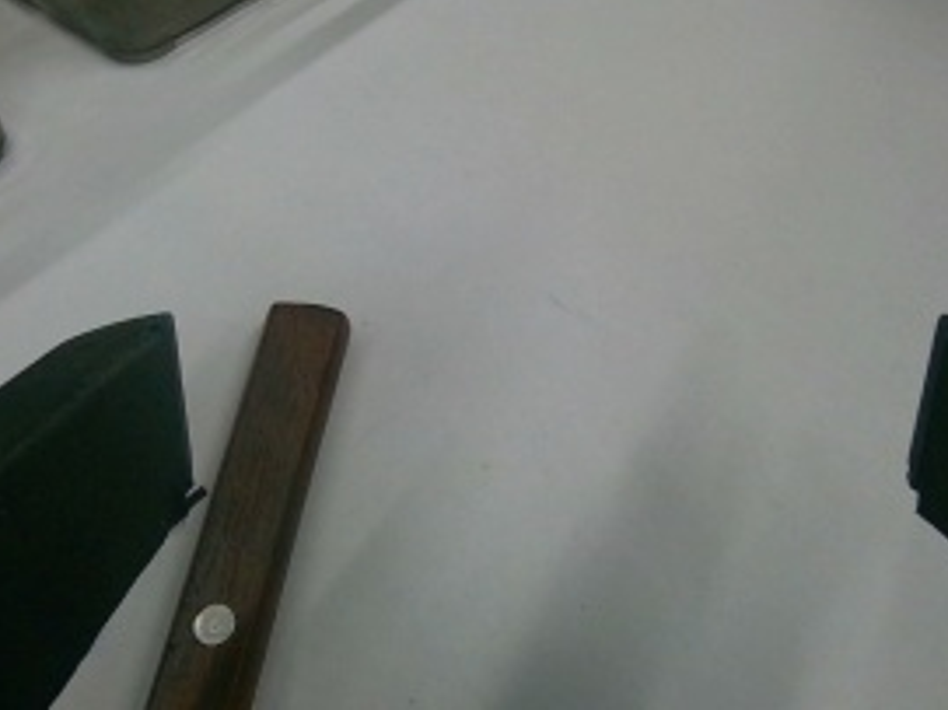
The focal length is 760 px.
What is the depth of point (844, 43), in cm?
25.0
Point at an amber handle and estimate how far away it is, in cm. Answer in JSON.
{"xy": [246, 547], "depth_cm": 11.9}
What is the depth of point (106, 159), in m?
0.181
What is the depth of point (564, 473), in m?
0.144
